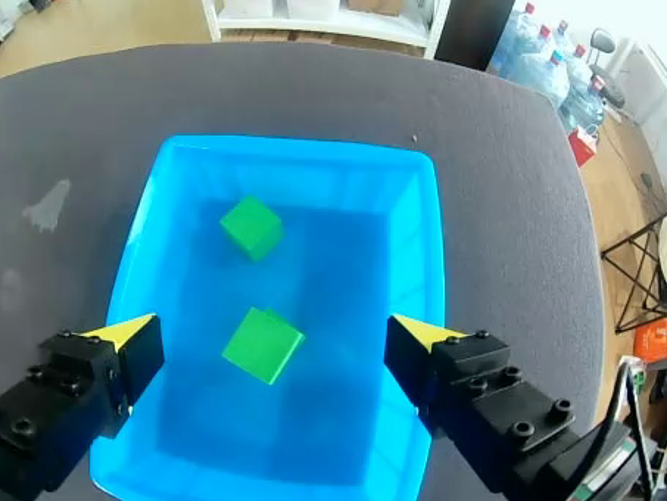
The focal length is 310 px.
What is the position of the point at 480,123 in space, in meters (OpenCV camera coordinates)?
(0.159, -0.126, 0.281)

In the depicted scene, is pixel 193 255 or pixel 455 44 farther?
pixel 455 44

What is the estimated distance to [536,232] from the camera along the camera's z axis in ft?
0.805

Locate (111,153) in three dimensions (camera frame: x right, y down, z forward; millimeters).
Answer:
(-221, -92, 242)

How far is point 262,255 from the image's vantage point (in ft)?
0.697

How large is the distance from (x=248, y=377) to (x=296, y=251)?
0.095 m

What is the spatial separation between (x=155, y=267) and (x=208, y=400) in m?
0.097

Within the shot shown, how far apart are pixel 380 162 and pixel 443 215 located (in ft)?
0.311

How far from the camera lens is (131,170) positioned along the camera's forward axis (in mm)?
238

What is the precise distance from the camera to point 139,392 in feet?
0.259

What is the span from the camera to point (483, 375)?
73mm

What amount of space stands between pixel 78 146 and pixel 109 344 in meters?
0.310

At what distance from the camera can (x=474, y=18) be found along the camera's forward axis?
40.37 inches

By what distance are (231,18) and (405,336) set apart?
1.622 metres

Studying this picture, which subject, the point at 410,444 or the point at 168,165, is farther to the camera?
the point at 168,165

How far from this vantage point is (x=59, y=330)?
18.5cm

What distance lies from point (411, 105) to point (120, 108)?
31.9cm

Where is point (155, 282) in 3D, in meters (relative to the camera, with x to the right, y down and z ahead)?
(-0.111, 0.023, 0.174)

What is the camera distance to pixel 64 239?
0.692 feet

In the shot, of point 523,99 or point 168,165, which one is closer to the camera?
point 168,165

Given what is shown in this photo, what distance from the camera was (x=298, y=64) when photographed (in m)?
0.292

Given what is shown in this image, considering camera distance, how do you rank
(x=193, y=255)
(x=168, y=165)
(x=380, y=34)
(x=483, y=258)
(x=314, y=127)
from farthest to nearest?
(x=380, y=34), (x=314, y=127), (x=483, y=258), (x=193, y=255), (x=168, y=165)

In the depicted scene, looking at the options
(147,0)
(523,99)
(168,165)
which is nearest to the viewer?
(168,165)
